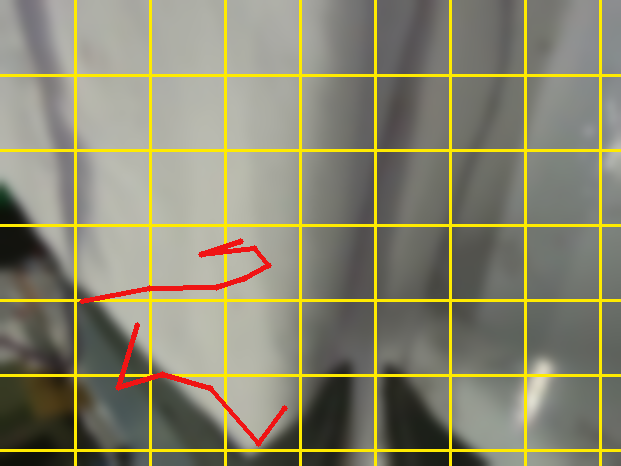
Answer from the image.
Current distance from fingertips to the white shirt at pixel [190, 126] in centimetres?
My estimate: 7.2 cm.
